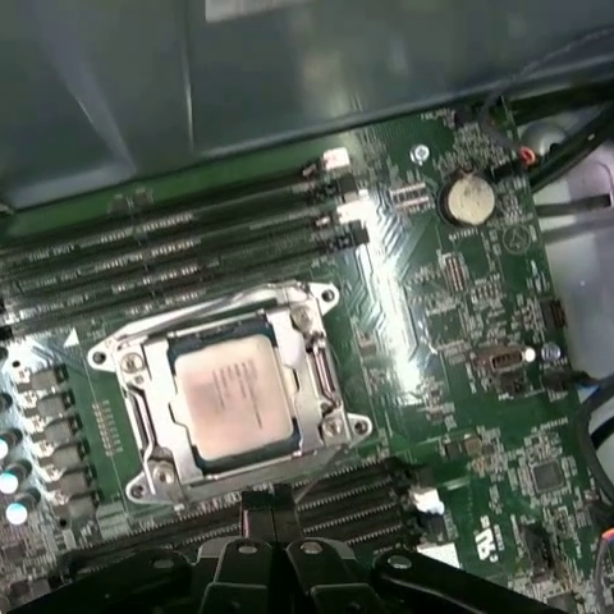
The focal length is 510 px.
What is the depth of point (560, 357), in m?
0.214
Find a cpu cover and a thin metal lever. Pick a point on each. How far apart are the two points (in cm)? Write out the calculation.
Cpu cover: at (308, 390), depth ≈ 20.0 cm
Thin metal lever: at (321, 367), depth ≈ 20.1 cm
Difference in the image plane ≈ 1.0 cm
Depth difference = 20.1 − 20.0 = 0.1 cm
Total distance = √(difference in the image plane² + depth difference²) = √(1.0² + 0.1²) = 1.0 cm
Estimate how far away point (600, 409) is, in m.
0.230
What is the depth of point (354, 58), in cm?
13.9
